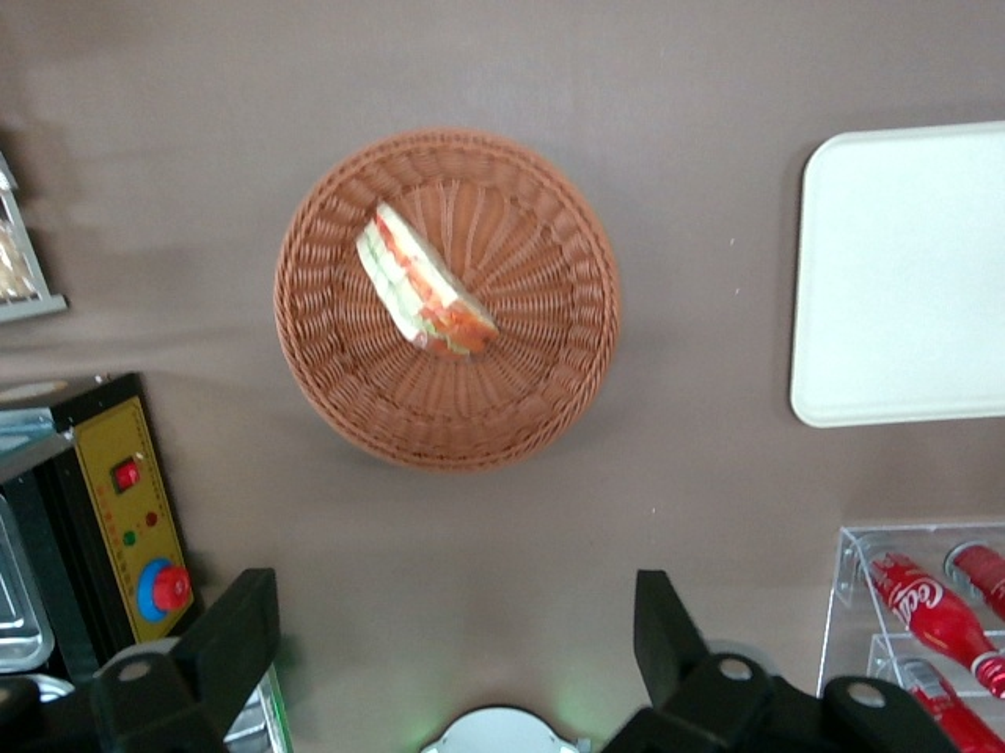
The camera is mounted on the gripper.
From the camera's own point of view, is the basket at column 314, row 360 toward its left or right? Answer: left
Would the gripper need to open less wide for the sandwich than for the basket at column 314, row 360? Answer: yes
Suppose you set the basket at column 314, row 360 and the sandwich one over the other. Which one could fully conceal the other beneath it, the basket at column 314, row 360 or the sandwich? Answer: the basket
